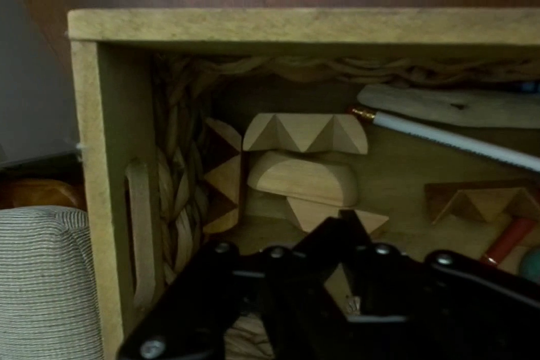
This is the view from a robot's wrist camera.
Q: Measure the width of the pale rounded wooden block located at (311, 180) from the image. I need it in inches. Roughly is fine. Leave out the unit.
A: 1
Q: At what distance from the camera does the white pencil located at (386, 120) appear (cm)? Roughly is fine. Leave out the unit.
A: 22
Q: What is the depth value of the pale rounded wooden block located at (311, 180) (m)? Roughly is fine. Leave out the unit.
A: 0.23
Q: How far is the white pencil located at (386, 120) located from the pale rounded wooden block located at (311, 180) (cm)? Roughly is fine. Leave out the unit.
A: 6
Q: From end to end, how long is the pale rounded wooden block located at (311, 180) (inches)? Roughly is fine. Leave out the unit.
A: 3
